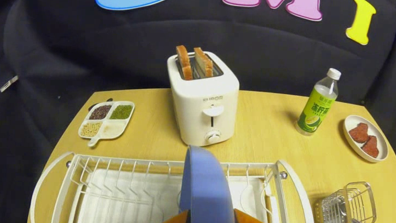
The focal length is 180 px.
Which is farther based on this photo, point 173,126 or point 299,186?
point 173,126

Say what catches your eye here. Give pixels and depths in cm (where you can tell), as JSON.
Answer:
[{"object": "blue plate", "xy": [206, 222]}, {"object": "tabletop", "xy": [274, 128], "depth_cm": 43.6}, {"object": "toaster", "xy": [204, 98], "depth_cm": 29.3}, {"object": "white dish rack", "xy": [99, 205], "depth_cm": 26.9}, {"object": "wire basket", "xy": [346, 208]}]

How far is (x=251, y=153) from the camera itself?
1.223ft

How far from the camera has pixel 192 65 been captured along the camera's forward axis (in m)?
0.379

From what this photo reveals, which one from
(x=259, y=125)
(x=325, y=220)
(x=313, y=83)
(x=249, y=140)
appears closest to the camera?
(x=325, y=220)

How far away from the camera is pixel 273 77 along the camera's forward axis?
60.7cm

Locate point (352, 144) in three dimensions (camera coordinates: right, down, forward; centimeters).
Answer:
(43.1, 8.3, 35.7)

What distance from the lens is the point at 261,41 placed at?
0.516 metres

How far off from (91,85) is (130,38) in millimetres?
268

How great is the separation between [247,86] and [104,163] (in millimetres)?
538

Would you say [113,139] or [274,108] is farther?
[274,108]

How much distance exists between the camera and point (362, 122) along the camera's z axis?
433 mm

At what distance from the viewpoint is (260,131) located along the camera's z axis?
42.8cm

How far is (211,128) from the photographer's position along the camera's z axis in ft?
1.128

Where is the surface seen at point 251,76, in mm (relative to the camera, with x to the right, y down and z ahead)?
(185, -149, 606)

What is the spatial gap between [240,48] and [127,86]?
414mm

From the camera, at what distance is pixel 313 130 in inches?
15.56

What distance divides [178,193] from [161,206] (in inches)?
1.76
